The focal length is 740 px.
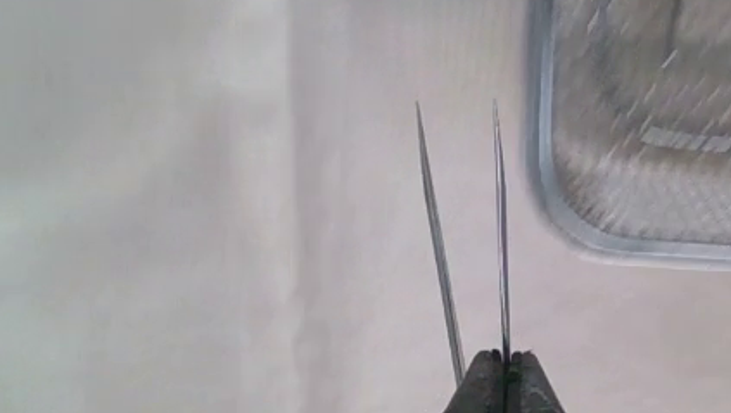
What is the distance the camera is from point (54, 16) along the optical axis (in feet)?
0.864

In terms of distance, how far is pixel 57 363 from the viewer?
0.300 metres

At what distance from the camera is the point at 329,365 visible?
27.8 cm

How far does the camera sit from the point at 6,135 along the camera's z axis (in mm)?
278

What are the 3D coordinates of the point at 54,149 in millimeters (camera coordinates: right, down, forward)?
(-101, -18, 276)

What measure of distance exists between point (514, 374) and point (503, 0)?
0.143 m

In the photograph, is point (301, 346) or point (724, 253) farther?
point (301, 346)

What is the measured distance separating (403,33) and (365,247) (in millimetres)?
73

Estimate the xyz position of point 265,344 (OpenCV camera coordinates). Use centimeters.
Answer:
(-3.6, 5.1, 28.1)

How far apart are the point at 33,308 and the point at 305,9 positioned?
0.491 ft

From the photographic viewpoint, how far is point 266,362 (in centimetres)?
28.3

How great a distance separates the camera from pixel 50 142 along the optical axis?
0.276 metres

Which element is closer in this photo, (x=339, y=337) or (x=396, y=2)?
(x=396, y=2)

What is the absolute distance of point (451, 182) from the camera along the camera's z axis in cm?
25.1

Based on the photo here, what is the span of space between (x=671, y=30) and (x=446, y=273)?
0.109 m

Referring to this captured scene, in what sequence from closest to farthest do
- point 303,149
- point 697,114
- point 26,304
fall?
1. point 697,114
2. point 303,149
3. point 26,304

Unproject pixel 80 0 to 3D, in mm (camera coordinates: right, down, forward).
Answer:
(-86, -63, 260)

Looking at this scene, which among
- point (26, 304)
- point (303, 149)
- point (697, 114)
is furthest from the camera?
point (26, 304)

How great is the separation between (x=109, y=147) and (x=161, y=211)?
0.086ft

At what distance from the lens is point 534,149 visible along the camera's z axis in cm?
24.3

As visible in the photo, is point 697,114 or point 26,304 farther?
point 26,304

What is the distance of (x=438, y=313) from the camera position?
0.868ft

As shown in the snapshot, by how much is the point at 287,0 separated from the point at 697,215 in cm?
14.9
